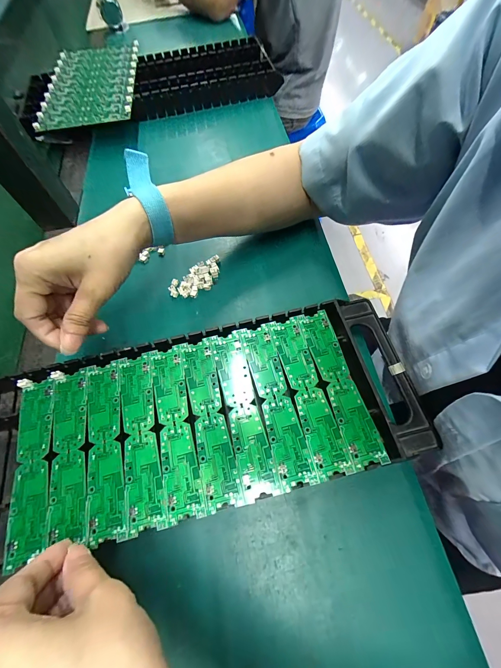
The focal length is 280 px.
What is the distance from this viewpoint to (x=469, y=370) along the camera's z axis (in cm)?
17.1

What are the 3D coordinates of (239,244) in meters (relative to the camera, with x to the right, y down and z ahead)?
(-0.013, -0.106, 0.336)

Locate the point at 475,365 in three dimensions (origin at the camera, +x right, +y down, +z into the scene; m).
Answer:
(0.132, 0.019, 0.167)

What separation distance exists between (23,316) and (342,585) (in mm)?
288

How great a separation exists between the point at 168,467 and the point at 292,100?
109.7cm

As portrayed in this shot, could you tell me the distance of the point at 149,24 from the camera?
63.4 cm

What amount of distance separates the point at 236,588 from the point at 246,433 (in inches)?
4.12

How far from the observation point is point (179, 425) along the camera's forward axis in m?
0.211

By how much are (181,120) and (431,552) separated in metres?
0.618

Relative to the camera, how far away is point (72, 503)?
0.630ft

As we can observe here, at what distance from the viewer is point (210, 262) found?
316 millimetres

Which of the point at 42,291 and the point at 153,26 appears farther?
the point at 153,26

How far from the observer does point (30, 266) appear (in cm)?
18.6

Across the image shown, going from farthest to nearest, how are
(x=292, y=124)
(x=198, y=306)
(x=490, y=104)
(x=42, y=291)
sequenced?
(x=292, y=124) → (x=198, y=306) → (x=42, y=291) → (x=490, y=104)

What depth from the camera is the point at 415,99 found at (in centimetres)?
18.5

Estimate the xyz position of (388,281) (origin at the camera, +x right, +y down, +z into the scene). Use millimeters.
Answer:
(586, -224, 1205)

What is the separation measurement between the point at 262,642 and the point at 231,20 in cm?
107.3

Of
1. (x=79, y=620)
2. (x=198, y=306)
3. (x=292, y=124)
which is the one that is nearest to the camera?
(x=79, y=620)

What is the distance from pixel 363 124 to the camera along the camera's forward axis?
0.712 feet

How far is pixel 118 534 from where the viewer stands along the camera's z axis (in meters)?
0.183

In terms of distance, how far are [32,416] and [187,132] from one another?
1.490 ft

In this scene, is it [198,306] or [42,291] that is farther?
[198,306]

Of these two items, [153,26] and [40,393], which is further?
[153,26]
